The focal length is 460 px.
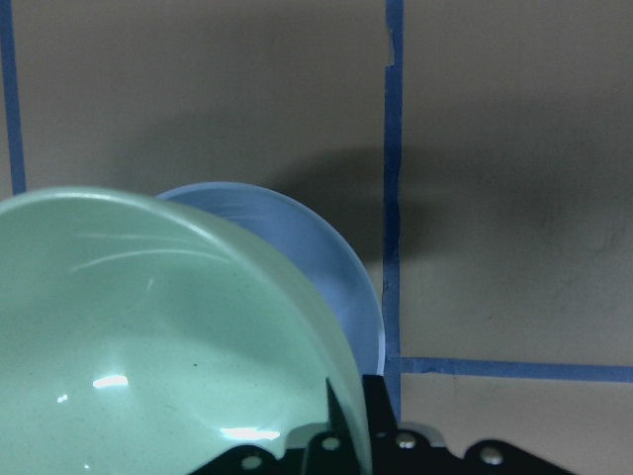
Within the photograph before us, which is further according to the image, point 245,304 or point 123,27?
point 123,27

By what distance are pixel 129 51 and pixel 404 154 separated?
178 mm

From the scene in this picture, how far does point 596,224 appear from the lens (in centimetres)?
25.9

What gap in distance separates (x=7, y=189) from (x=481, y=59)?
30.6 cm

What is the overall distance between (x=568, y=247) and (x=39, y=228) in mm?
259

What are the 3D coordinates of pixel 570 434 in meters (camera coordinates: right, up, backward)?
(0.152, -0.118, -0.276)

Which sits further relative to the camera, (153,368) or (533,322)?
(533,322)

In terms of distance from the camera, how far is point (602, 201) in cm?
25.7

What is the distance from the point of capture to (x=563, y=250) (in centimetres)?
26.3

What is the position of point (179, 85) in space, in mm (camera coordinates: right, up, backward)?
(-85, 93, -278)

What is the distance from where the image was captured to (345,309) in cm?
26.2

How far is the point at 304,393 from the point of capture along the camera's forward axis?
0.162m

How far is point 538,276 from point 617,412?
9.5 cm

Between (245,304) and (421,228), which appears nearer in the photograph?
(245,304)

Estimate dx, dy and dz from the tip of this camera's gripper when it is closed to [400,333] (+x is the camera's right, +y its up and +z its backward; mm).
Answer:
(37, -1, -121)

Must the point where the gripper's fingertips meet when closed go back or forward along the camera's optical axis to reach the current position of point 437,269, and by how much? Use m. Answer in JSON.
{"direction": "forward", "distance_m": 0.113}

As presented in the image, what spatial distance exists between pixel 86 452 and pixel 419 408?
0.192 meters

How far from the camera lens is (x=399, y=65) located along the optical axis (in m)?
0.261

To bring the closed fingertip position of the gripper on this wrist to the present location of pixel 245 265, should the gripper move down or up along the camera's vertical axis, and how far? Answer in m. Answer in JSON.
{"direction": "up", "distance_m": 0.050}

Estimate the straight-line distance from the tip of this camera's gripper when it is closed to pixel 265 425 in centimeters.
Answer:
3.6

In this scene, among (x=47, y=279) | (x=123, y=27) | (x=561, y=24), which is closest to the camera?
(x=47, y=279)

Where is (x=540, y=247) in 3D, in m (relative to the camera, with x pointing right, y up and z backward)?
(0.127, -0.005, -0.264)

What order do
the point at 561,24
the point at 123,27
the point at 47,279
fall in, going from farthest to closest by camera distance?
the point at 123,27, the point at 561,24, the point at 47,279

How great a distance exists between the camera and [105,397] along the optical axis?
0.550 feet

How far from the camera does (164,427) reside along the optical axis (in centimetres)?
17.1

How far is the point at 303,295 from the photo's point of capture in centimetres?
14.4
